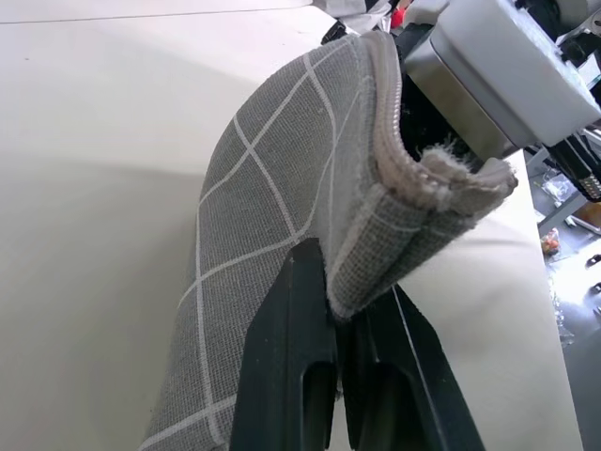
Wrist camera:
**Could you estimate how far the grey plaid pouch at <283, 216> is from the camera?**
Its depth is about 11.2 centimeters.

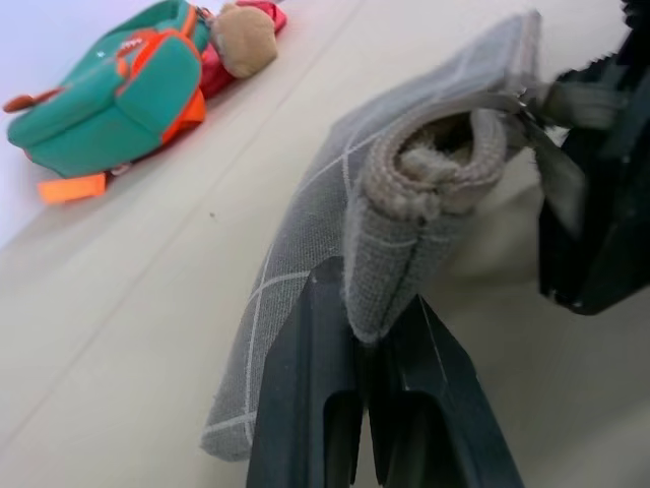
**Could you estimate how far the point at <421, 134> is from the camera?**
Its depth is about 6.4 centimeters.

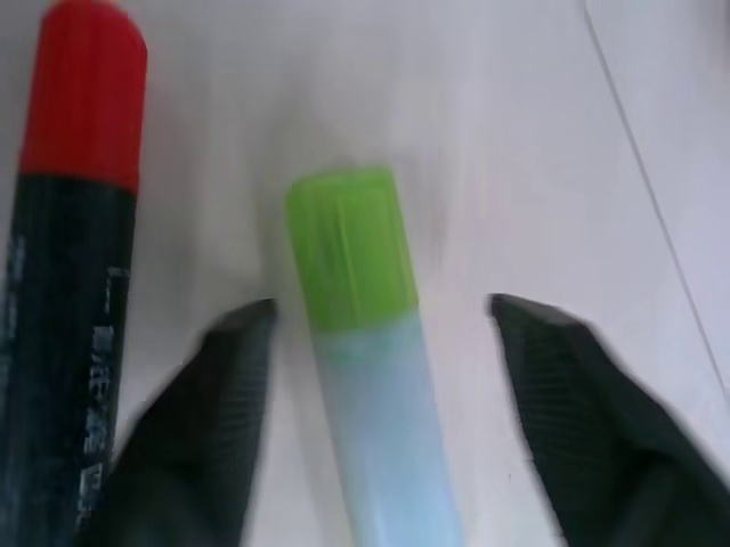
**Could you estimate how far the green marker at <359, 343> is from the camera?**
Its depth is about 10.1 centimeters.

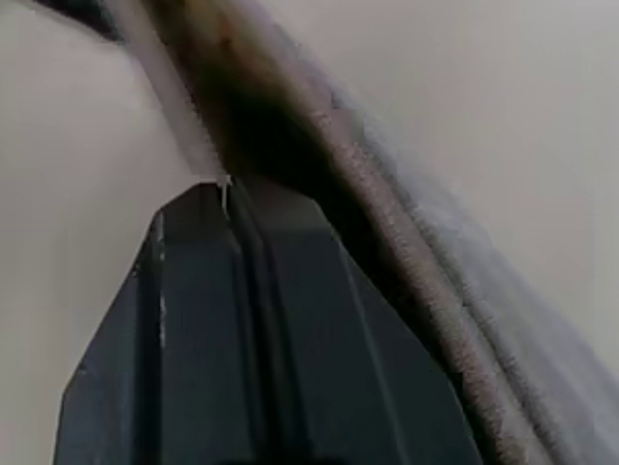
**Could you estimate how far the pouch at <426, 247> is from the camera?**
Its depth is about 8.8 centimeters.

